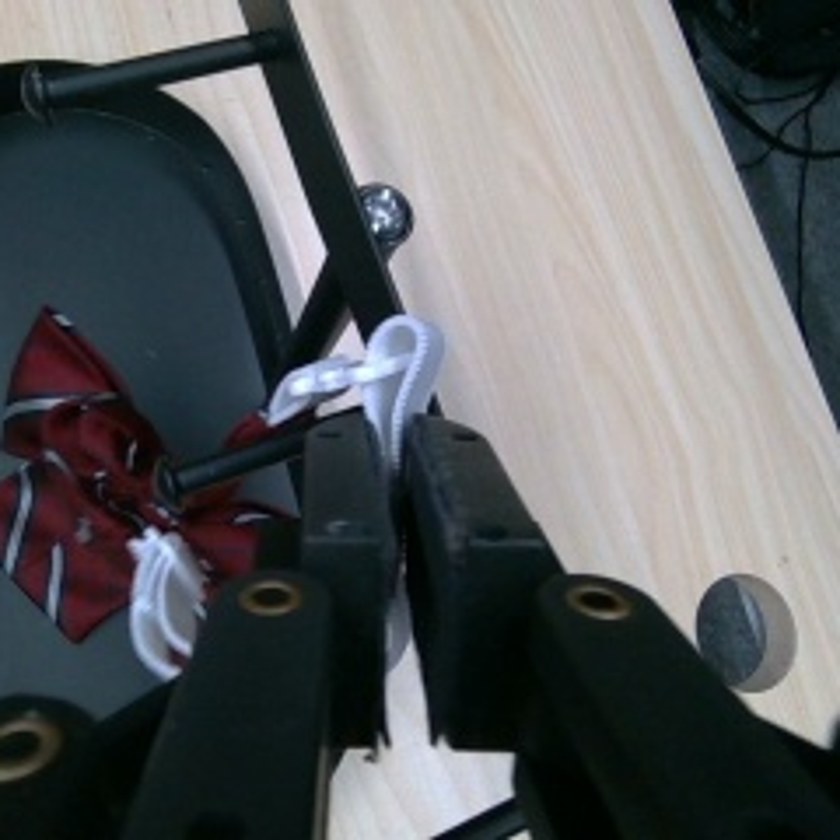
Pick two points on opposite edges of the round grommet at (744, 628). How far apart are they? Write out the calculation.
Physical size ≈ 4.9 cm
Endpoints: (707, 591), (786, 670)
Size in the image = √((786 − 707)² + (670 − 591)²) = 112 px
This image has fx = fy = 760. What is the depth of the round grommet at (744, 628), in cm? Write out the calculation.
Depth = focal length × physical size ÷ size in the image = 760 × 4.9 ÷ 112 = 33.3 cm
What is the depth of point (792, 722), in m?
0.327
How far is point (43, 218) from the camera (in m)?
0.303
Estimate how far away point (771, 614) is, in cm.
33.7
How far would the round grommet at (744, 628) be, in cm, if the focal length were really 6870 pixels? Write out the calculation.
Depth = focal length × physical size ÷ size in the image = 6870 × 4.9 ÷ 112 = 300.6 cm
